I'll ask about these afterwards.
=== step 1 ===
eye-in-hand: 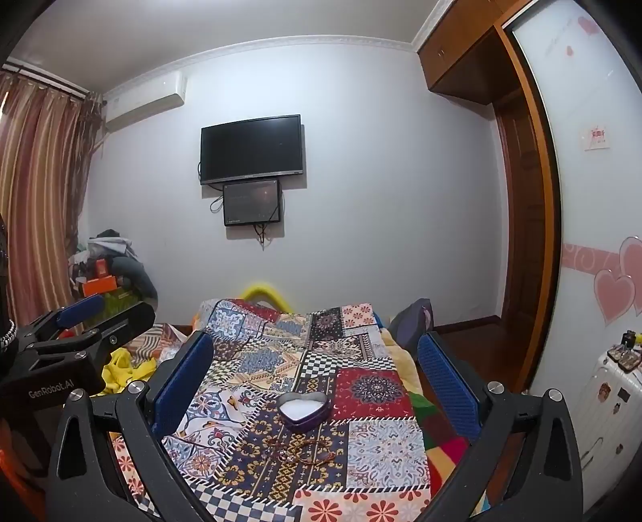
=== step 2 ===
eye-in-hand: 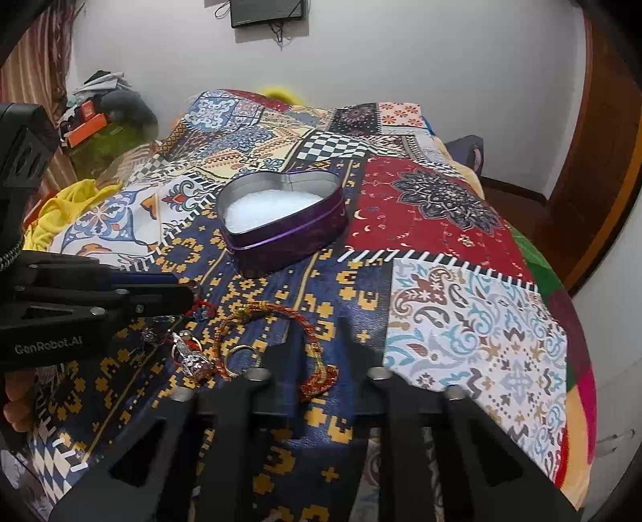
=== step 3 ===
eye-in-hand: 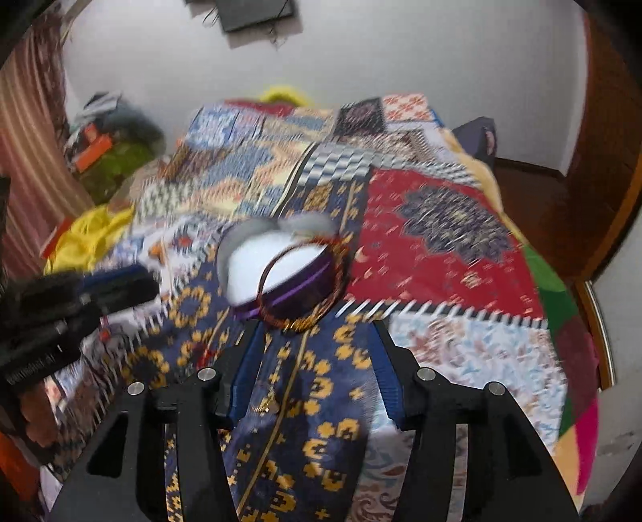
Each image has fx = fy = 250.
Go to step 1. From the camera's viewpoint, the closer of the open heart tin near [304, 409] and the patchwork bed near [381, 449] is the patchwork bed.
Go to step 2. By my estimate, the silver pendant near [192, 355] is 0.11 m from the camera.
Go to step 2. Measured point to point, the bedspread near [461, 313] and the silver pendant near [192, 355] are 0.14 m apart.
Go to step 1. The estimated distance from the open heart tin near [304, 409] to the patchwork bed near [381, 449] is 0.17 m.
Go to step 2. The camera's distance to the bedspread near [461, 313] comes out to 0.11 m.
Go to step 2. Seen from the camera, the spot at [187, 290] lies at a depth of 0.13 m.
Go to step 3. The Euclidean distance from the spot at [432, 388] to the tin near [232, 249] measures 0.18 m.
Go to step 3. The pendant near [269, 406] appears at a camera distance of 0.13 m.
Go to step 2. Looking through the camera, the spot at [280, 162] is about 0.29 m away.
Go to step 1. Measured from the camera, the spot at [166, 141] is 1.55 m away.
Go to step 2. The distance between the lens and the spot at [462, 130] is 1.16 m.
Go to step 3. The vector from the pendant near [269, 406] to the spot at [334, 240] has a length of 0.12 m.
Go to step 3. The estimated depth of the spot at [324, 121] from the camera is 0.63 m.
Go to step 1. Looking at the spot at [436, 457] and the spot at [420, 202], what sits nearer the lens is the spot at [436, 457].
